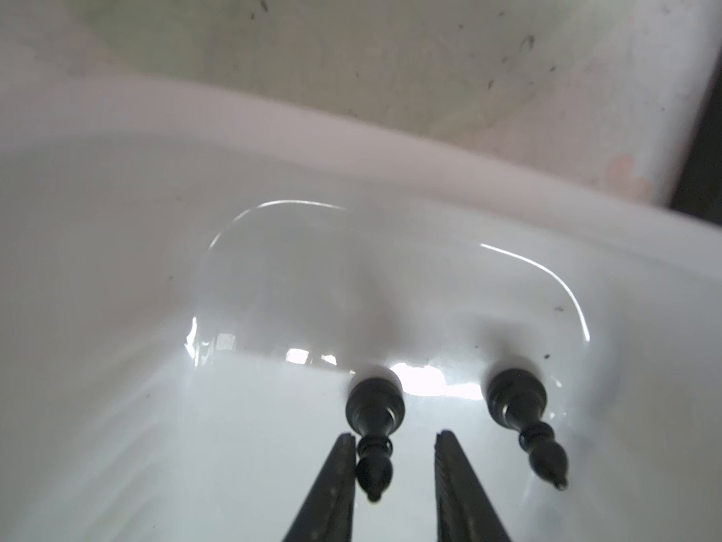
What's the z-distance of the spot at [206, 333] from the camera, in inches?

4.6

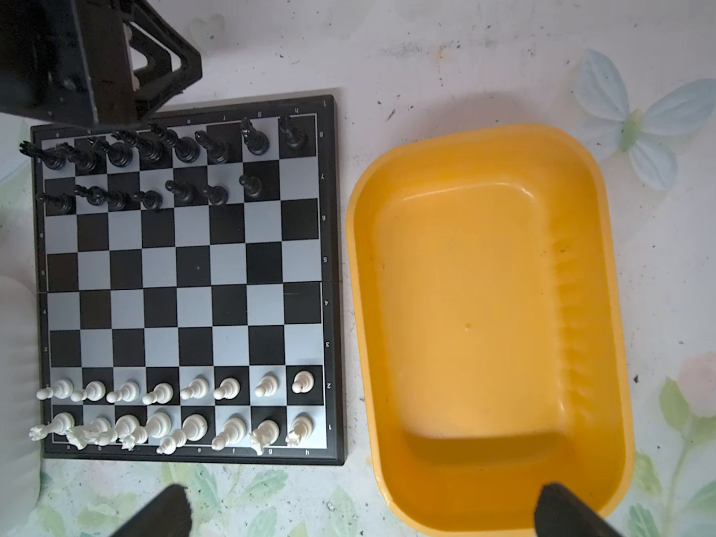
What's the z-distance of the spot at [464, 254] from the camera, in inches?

11.5

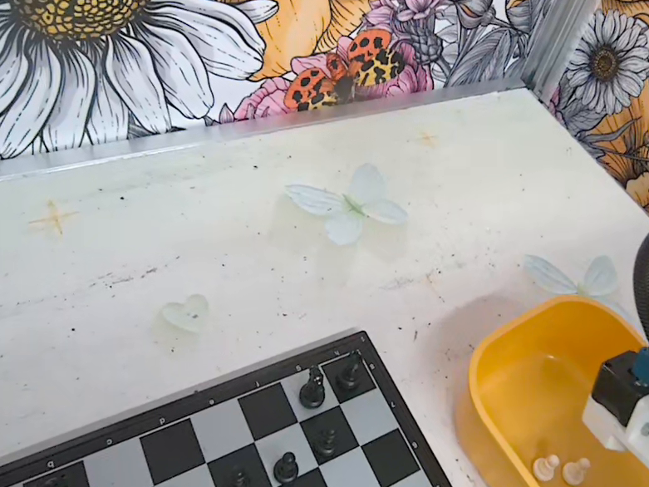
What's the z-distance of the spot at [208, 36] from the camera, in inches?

21.6

